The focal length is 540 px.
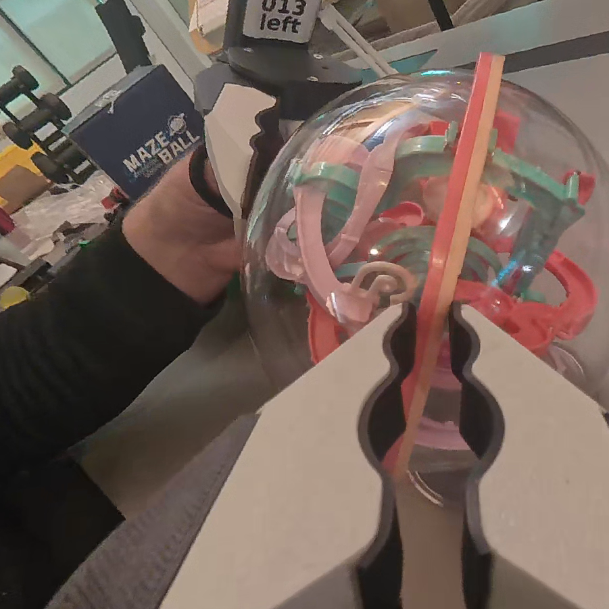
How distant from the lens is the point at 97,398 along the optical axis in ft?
1.55

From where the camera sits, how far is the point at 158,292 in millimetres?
426

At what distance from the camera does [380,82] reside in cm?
19.0

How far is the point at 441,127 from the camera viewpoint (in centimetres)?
16.7

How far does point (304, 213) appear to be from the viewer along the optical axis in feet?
0.57
